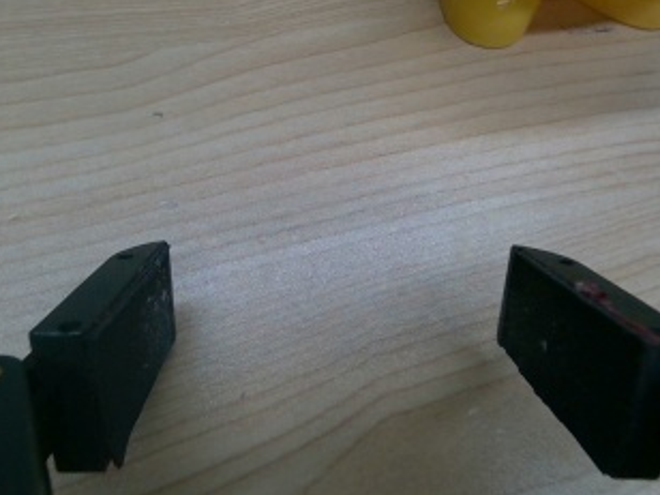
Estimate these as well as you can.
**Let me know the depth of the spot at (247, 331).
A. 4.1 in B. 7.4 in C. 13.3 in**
A

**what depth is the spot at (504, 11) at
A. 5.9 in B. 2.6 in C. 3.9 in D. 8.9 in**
A

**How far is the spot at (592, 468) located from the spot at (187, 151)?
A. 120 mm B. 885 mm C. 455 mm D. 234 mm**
A

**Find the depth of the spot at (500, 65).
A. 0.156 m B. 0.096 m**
A

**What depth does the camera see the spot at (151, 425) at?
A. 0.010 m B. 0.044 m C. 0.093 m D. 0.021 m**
C

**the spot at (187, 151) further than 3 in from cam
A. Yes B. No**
A

